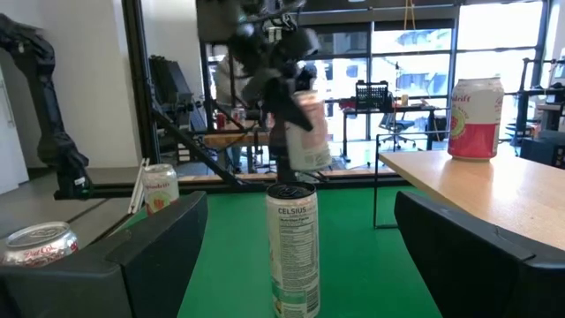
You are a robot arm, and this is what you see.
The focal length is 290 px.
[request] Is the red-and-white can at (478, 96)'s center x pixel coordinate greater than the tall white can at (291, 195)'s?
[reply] yes
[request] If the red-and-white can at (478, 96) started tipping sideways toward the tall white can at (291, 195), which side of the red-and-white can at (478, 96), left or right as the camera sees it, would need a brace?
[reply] left
